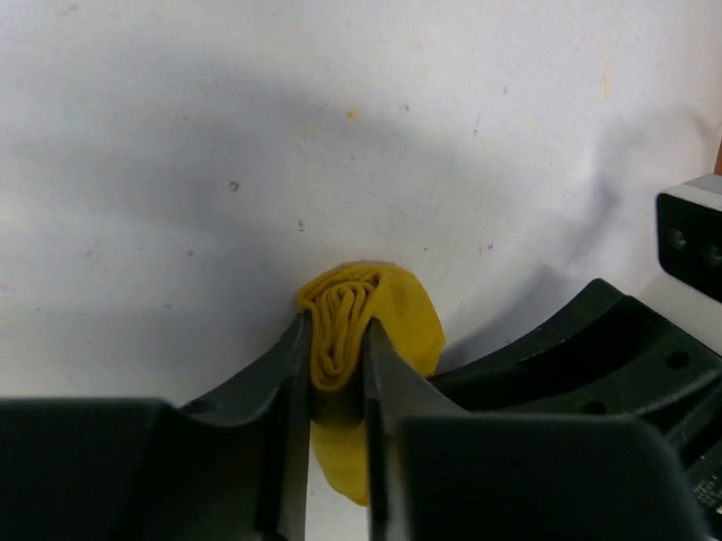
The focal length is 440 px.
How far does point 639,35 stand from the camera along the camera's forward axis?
20.6 centimetres

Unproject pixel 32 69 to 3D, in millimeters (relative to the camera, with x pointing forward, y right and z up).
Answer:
(93, -70, 44)

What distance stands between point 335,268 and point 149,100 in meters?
0.078

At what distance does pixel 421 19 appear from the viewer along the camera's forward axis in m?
0.140

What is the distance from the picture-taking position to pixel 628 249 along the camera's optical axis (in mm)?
282

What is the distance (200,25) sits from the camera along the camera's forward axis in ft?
0.352

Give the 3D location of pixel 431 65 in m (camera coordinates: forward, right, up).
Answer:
(0.149, 0.024, 0.070)

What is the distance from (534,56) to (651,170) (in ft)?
0.456

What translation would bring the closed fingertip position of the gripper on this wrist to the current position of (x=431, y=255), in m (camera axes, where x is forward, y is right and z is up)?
(0.034, 0.036, 0.025)

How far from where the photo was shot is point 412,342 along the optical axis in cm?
17.3

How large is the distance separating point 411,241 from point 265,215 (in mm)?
62

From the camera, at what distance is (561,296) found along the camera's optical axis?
256 mm

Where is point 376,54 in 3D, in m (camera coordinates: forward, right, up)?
(0.136, 0.005, 0.068)

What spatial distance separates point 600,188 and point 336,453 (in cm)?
19.6

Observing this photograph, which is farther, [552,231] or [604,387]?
[552,231]

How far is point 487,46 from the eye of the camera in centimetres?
15.9

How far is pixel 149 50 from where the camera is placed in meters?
0.103

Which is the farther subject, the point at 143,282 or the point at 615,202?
the point at 615,202

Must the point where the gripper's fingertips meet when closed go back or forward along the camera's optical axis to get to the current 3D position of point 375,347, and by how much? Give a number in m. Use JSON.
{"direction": "back", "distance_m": 0.030}

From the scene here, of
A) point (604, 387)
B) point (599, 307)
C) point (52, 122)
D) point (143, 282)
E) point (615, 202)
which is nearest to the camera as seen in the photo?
point (52, 122)

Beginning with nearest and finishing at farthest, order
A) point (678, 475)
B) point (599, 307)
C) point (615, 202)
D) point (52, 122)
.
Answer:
point (678, 475) → point (52, 122) → point (599, 307) → point (615, 202)

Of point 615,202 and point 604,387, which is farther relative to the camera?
point 615,202

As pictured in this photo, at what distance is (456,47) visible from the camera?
0.496 feet

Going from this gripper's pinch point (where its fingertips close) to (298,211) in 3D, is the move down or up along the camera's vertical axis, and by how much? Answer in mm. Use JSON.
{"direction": "up", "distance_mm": 38}

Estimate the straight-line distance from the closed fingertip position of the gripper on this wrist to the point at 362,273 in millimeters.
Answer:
21

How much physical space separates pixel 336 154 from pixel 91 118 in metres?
0.068

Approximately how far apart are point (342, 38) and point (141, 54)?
0.055m
